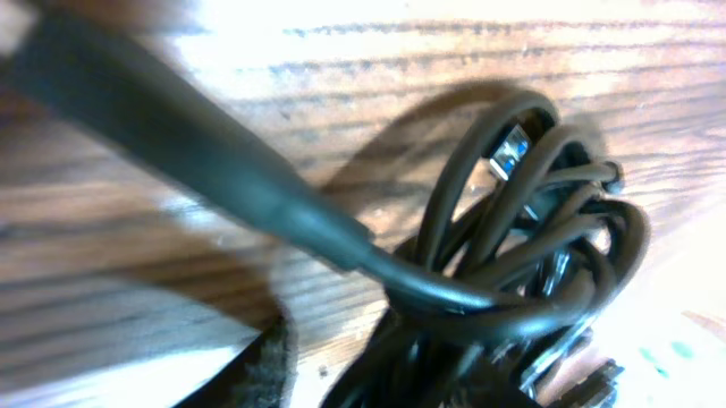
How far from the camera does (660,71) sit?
13.2 centimetres

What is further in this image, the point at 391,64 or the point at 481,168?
the point at 481,168

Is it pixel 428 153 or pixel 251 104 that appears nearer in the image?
pixel 251 104

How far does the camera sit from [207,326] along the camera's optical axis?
0.082 m

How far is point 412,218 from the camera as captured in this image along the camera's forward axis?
0.100 meters

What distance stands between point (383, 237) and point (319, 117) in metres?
0.041

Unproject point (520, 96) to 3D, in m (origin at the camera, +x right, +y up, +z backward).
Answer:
(0.039, 0.027, -0.092)

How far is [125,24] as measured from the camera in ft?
0.152

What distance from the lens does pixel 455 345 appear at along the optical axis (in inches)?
2.84

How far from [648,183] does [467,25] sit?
0.591 ft

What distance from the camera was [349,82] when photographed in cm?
6.8

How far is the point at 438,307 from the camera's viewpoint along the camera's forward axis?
69mm

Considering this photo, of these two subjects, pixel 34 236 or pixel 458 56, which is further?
pixel 458 56

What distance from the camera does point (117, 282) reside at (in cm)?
6.5

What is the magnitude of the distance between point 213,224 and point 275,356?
33mm

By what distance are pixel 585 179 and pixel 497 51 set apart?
0.047 m

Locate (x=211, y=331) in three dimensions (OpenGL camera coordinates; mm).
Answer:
(-35, -29, -83)

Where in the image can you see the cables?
[533,227]
